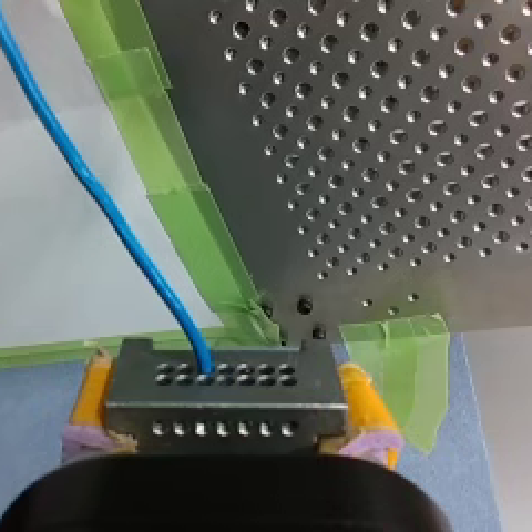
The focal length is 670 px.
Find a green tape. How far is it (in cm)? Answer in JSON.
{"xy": [400, 349], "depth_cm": 47.2}
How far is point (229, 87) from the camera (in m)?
0.362
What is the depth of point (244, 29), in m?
0.338
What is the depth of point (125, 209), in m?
0.445
